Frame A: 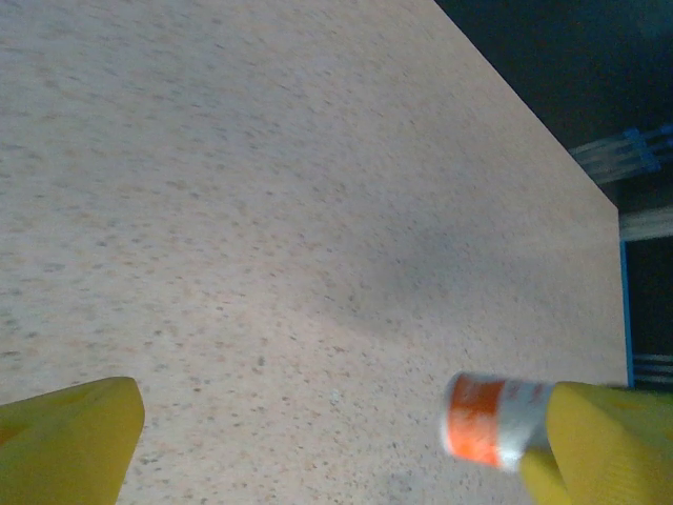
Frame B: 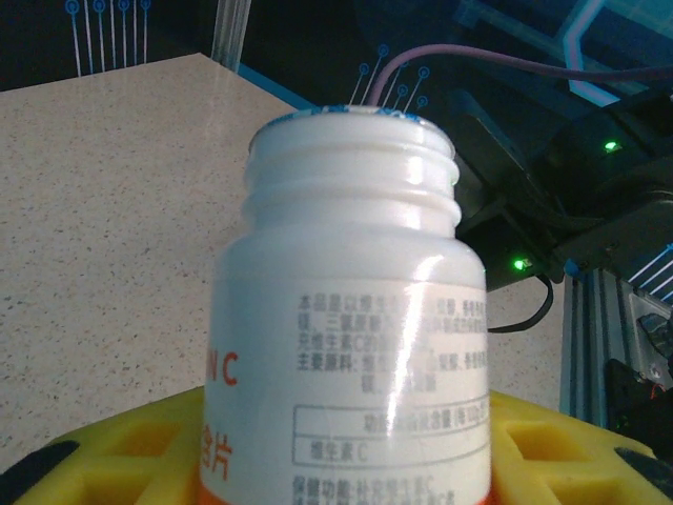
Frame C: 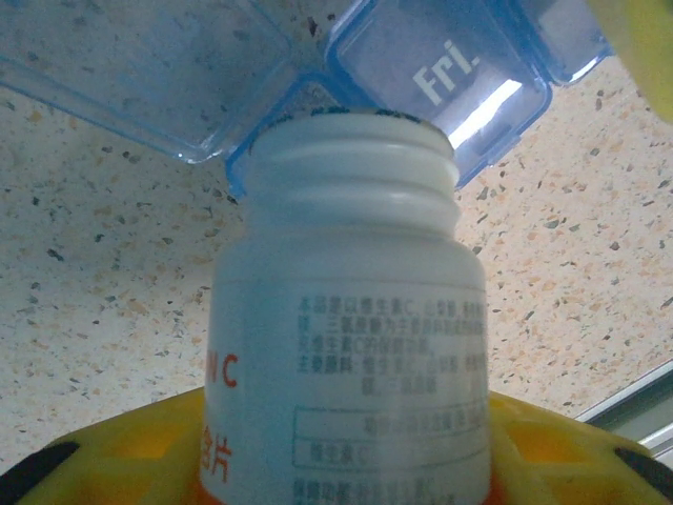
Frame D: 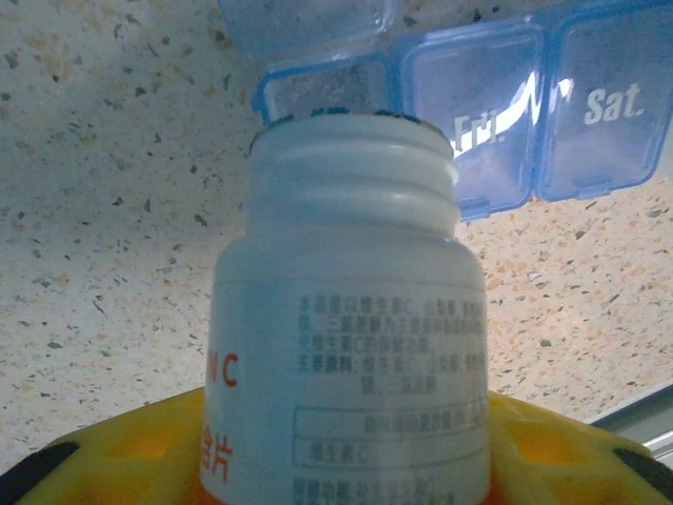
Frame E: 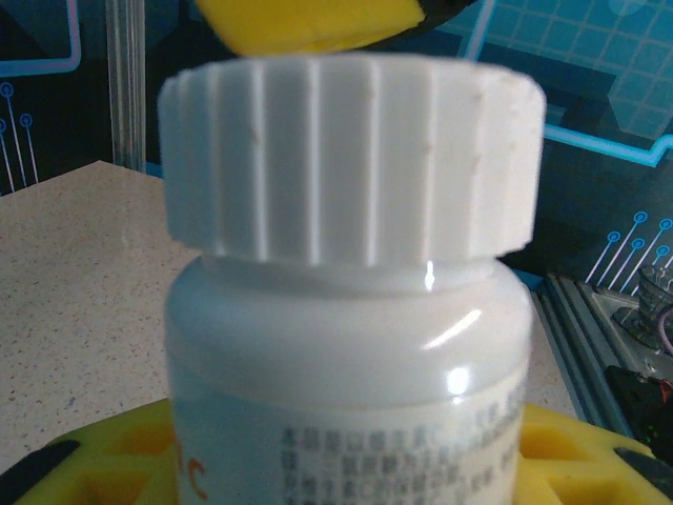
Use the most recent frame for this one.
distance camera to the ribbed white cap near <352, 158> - 4.7 centimeters.
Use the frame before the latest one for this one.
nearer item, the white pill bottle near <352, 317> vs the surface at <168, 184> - The white pill bottle near <352, 317>.
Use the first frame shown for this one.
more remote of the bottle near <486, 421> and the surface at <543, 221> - The surface at <543, 221>.
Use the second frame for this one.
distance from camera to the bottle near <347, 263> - 5.1 centimeters.
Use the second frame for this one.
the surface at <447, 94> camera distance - 62.4 centimeters.
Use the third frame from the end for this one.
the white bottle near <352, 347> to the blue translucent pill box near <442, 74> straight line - 5.6 centimeters.
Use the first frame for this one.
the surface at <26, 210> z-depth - 18.3 centimeters.
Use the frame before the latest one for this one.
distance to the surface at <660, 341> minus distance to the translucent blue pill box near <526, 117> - 7.6 centimeters.
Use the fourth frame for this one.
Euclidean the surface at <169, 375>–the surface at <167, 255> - 5.4 centimeters.
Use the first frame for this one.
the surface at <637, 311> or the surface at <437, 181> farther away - The surface at <637, 311>.
